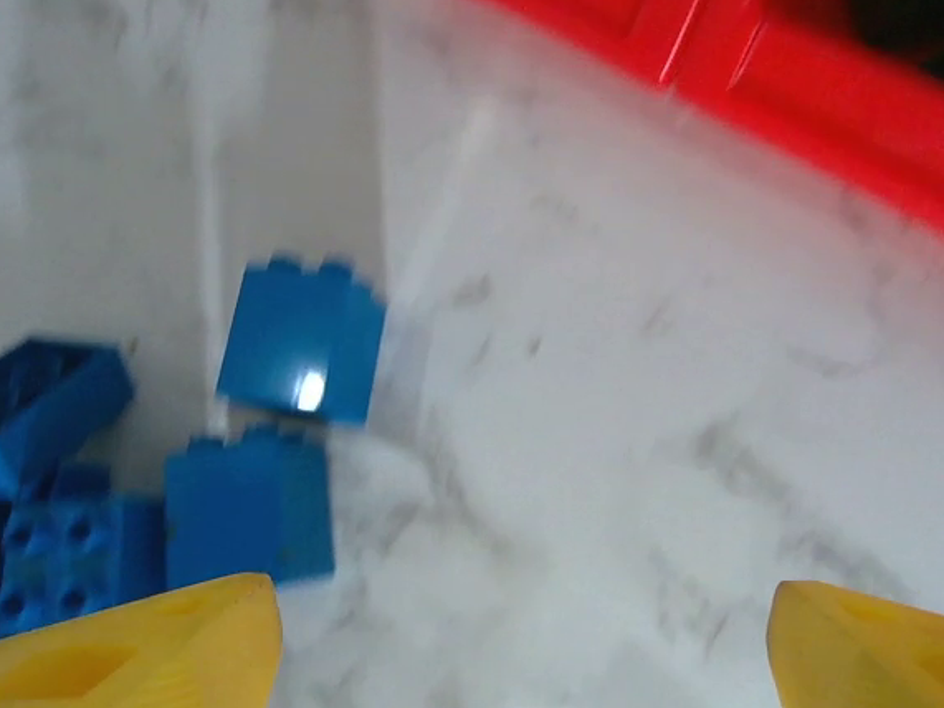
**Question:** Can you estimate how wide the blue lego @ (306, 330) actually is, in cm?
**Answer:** 4.0

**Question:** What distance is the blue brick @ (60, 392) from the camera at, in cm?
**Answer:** 18.1

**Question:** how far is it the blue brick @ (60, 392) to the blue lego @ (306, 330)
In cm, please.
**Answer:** 7.4

